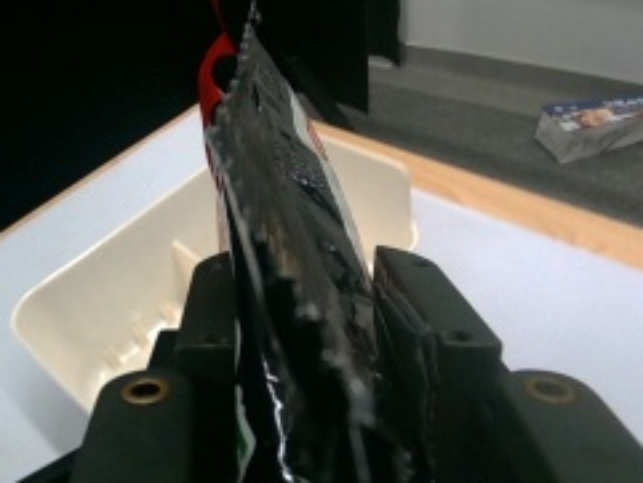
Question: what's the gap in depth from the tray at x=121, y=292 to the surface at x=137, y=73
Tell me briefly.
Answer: Just about 0.860 meters.

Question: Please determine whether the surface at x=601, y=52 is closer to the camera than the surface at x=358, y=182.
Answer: no

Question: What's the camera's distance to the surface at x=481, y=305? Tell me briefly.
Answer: 0.400 meters from the camera.

